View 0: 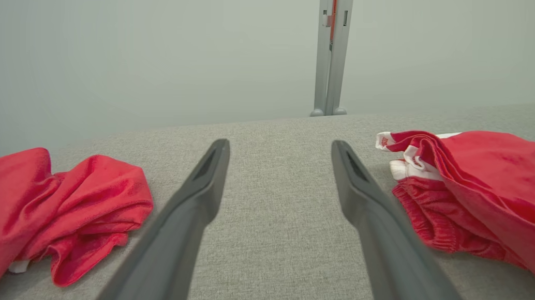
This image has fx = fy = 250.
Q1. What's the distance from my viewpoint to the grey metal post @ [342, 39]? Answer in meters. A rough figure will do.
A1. 0.61 metres

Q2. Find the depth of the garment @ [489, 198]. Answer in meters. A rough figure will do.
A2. 0.15 metres

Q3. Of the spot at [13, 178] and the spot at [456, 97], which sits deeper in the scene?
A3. The spot at [456, 97]

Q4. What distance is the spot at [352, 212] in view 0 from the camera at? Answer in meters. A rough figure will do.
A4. 0.09 metres

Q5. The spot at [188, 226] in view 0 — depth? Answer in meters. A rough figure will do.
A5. 0.07 metres

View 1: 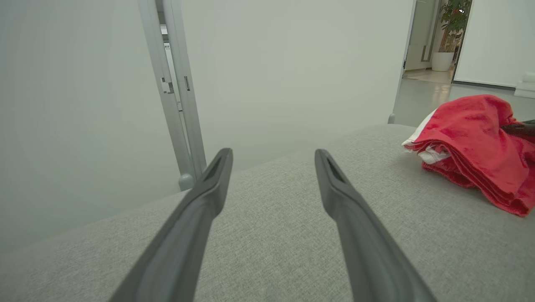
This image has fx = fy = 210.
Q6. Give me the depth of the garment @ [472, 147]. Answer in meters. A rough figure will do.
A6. 0.27 metres

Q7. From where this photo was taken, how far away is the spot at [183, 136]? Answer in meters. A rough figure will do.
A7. 0.54 metres

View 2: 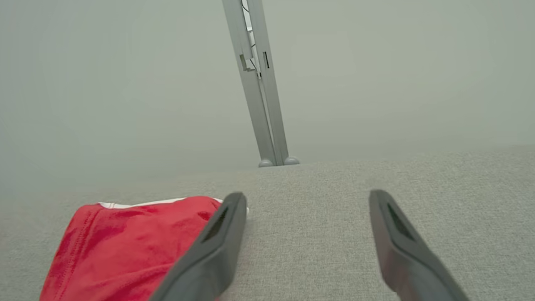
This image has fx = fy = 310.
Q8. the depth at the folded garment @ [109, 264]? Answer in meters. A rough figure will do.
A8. 0.26 metres

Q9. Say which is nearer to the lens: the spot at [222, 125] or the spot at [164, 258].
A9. The spot at [164, 258]

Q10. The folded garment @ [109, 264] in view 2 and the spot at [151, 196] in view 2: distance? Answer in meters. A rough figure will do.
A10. 0.21 metres

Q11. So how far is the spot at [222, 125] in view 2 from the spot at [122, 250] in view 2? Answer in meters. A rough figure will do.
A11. 0.54 metres

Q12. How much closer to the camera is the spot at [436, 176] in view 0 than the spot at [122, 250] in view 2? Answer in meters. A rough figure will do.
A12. 0.08 metres

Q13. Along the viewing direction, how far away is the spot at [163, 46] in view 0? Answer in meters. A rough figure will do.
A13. 0.60 metres

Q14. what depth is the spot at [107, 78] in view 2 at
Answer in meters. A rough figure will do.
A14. 0.79 metres

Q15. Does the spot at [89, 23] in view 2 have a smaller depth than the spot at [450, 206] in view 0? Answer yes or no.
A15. No

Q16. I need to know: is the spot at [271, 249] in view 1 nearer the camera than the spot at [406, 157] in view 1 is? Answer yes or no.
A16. Yes

